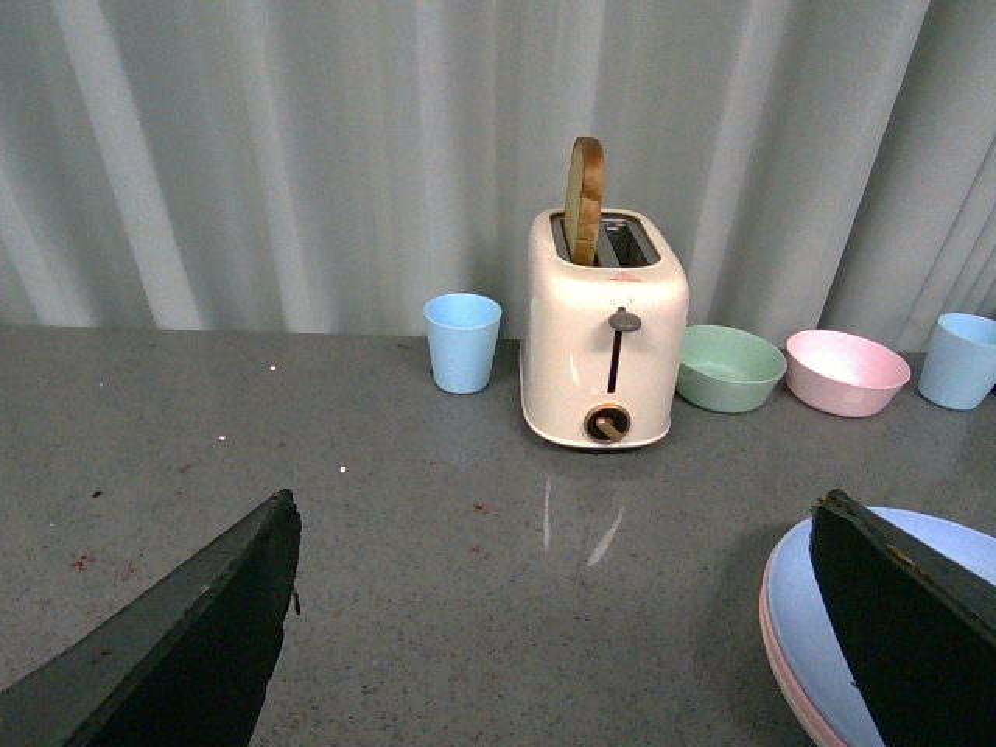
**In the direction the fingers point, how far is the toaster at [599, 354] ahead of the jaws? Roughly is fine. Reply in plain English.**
Along the gripper's pointing direction, the toaster at [599, 354] lies ahead of the fingertips by 36cm.

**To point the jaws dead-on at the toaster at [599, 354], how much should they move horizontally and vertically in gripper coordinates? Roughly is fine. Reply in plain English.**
The in-plane displacement from the gripper axis to the toaster at [599, 354] amounts to 7cm to the right and 16cm down.

